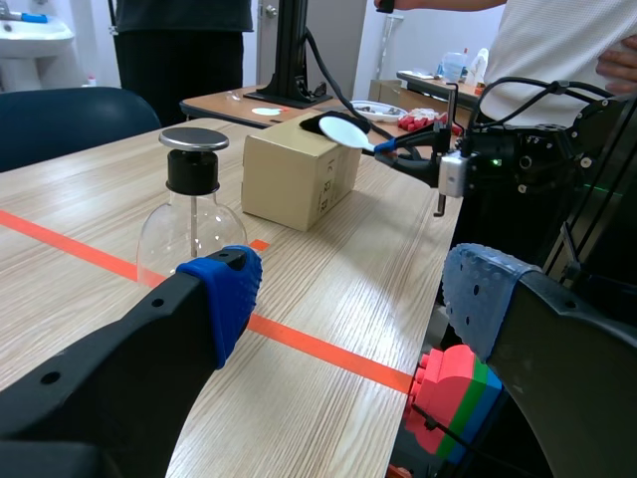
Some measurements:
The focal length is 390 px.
which one is more distant pixel (205,421) or pixel (323,377) pixel (323,377)
Which is the closer of the two, pixel (47,82) or the coloured block at (453,399)? the coloured block at (453,399)
Which is closer to where the photo was taken from, pixel (223,69) or the flask at (184,224)? the flask at (184,224)
Measure the coloured block at (453,399) to the flask at (184,224), straight line. A rough figure will do. 0.24m
